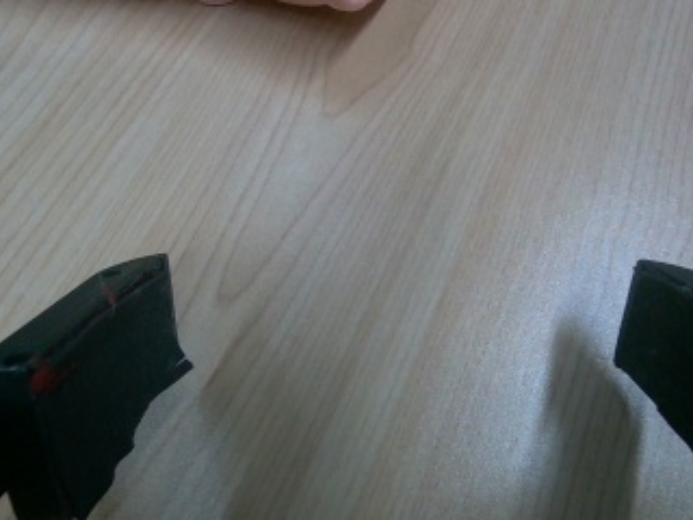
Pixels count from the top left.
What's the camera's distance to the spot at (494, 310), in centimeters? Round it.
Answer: 11 cm
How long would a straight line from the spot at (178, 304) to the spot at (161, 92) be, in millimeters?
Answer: 70 mm
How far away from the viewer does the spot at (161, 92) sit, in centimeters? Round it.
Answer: 14 cm
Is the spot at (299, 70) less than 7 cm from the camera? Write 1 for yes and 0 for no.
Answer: 0
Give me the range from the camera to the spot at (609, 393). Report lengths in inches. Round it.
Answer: 4 in
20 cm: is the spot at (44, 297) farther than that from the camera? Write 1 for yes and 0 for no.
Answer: 0
